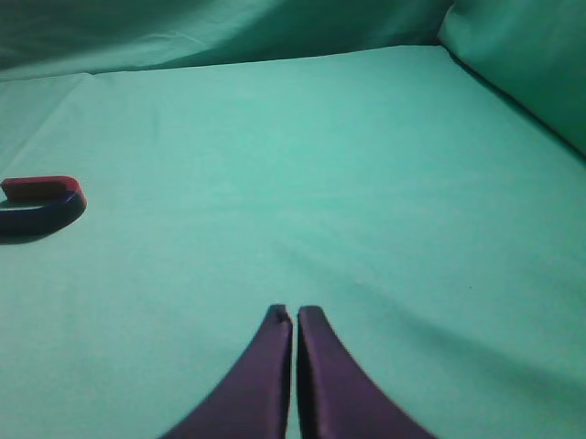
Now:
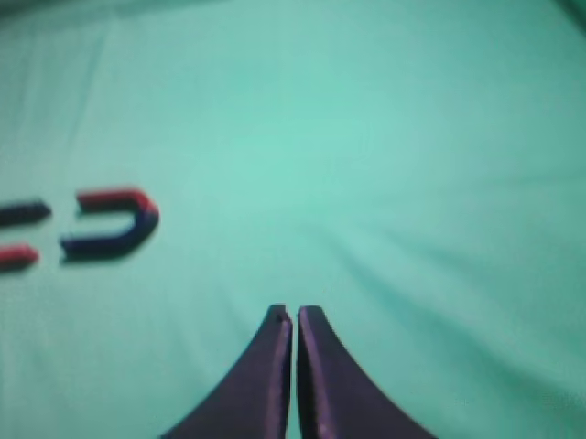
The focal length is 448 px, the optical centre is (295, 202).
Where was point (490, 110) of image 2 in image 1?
[415, 128]
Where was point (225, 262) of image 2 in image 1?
[130, 231]
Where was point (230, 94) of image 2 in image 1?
[168, 109]
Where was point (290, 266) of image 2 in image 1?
[204, 235]
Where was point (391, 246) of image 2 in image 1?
[316, 220]
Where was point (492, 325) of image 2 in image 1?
[419, 284]
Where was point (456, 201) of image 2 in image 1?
[383, 187]
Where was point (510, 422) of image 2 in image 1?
[443, 377]
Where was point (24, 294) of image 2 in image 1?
out of view
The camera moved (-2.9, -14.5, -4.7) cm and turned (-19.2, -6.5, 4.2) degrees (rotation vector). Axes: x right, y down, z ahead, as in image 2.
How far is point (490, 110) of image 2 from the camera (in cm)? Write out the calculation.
Match in image 1: (415, 128)
Lens distortion: small
With the camera's turn undone = (415, 128) rotated by (19.2, 6.5, -4.2) degrees = (479, -62)
Disparity in y = -62 - 110 = -172 px
Pixels from centre = -62 - 202 = -264 px
Depth = (focal length * move down - pixels from centre * move ahead) / disparity = (448 * (-14.5) - (-264) * (-4.7)) / (-172) = (-6496 - 1240.8) / (-172) = -7736.8 / (-172) = 45.0 cm
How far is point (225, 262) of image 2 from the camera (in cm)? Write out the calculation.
Match in image 1: (130, 231)
Lens distortion: small
With the camera's turn undone = (130, 231) rotated by (19.2, 6.5, -4.2) degrees = (179, 90)
Disparity in y = 90 - 262 = -172 px
Pixels from centre = 90 - 202 = -112 px
Depth = (focal length * move down - pixels from centre * move ahead) / disparity = (448 * (-14.5) - (-112) * (-4.7)) / (-172) = (-6496 - 526.4) / (-172) = -7022.4 / (-172) = 40.8 cm
